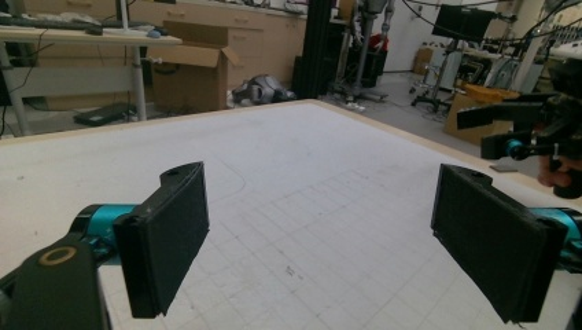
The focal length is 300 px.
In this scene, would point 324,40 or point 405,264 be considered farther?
point 324,40

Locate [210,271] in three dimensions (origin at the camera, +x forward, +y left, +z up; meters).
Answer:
(0.219, 0.059, -0.078)

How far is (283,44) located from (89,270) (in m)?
3.429

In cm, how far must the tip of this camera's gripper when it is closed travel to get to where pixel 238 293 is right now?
13.0

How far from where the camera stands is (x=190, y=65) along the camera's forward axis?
7.199 ft

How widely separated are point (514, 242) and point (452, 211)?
2.5 centimetres

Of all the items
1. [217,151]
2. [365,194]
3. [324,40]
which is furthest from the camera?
[324,40]

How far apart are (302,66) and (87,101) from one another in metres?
1.664

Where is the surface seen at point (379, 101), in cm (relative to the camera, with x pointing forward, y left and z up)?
(359.1, -106.4, 77.1)

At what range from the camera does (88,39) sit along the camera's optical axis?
1256 mm

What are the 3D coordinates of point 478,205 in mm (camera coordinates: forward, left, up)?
(78, -49, -11)

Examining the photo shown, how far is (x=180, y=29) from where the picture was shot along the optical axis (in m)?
2.315

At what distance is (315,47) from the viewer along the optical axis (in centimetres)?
140.8

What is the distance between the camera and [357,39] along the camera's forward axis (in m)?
3.591

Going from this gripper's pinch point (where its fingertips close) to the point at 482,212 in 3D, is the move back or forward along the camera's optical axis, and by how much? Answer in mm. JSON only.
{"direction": "back", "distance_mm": 37}

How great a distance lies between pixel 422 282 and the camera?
0.766 ft

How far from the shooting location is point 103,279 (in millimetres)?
201

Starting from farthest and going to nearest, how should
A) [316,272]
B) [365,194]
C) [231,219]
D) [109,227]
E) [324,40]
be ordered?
[324,40]
[365,194]
[231,219]
[316,272]
[109,227]

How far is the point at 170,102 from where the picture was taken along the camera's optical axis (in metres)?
2.336

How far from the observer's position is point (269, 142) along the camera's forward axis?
447 millimetres

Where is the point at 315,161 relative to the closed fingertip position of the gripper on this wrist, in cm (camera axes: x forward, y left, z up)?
(29.4, -2.3, 1.2)

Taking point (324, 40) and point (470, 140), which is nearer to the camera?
point (324, 40)

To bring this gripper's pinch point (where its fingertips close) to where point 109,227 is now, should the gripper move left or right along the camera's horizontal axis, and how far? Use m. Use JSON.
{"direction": "left", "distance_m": 0.055}

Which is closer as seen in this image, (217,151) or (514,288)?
(514,288)

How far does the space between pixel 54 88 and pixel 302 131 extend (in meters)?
1.726

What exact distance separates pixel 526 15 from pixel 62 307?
459.6cm

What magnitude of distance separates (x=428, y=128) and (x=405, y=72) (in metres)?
2.640
